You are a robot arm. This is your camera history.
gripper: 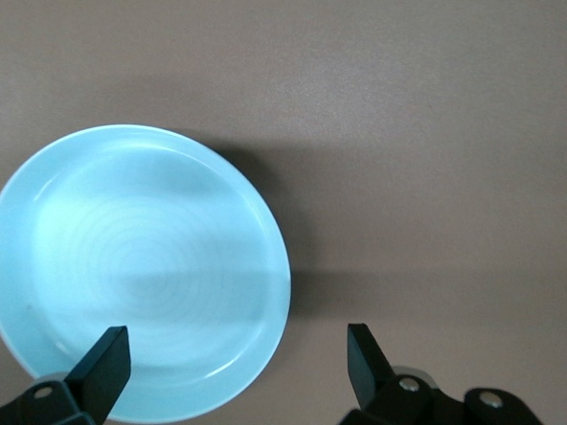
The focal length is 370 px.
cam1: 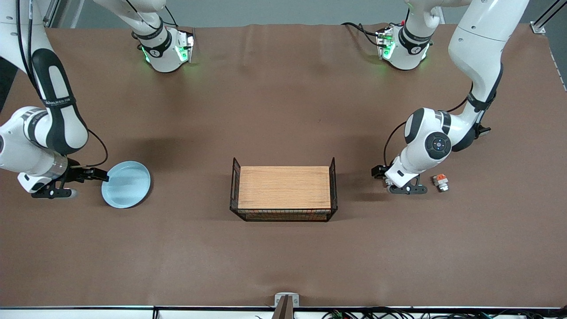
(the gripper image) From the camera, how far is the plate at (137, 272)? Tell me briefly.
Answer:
Around 240 millimetres.
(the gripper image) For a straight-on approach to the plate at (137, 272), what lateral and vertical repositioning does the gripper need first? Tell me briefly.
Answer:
Correction is 70 millimetres to the left and 2 millimetres up.
